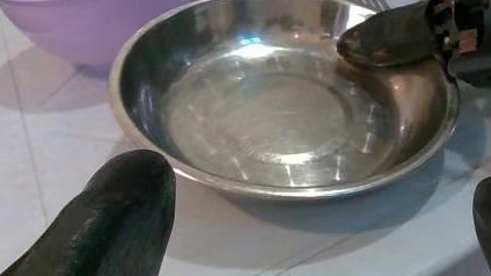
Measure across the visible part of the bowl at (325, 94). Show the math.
True size: about 15.6 cm
Endpoints: (111, 94), (457, 94)
Apparent size = 457 - 111 = 346 px
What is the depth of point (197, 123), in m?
0.252
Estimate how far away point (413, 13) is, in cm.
23.4
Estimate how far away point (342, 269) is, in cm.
18.0
